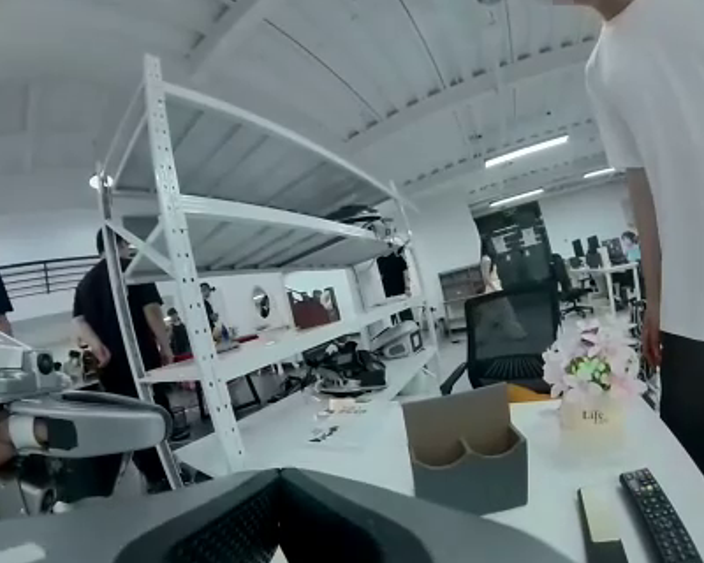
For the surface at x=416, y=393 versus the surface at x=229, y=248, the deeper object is the surface at x=416, y=393.
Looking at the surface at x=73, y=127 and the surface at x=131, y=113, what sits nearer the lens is the surface at x=131, y=113.
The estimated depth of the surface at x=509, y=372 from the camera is one hundred twenty-five centimetres.
